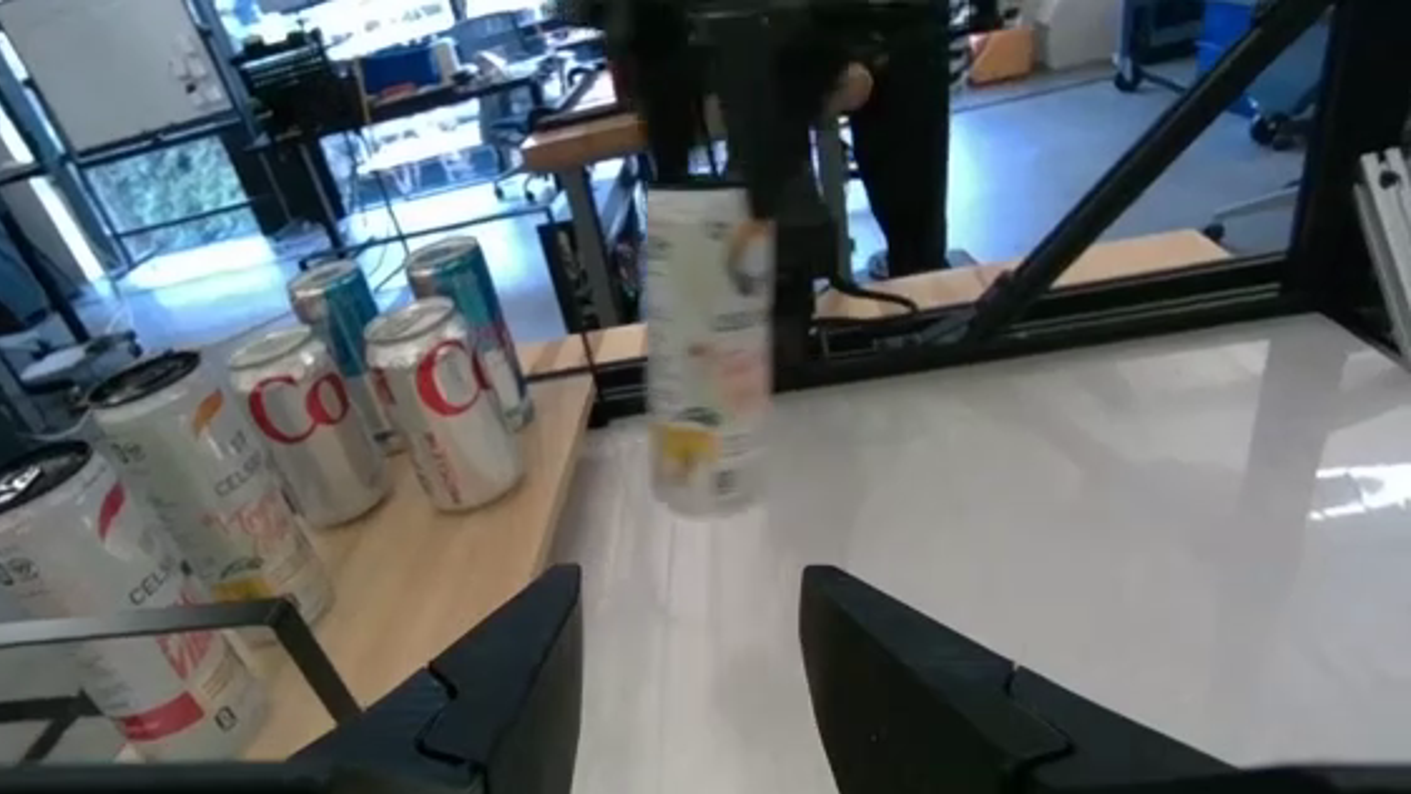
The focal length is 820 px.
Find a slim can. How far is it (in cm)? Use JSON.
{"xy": [287, 380], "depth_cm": 47.7}
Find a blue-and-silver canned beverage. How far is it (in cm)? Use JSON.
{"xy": [448, 275], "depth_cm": 51.4}
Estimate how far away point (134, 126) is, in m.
3.771
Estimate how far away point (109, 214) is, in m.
3.941
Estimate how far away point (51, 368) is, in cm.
342.2
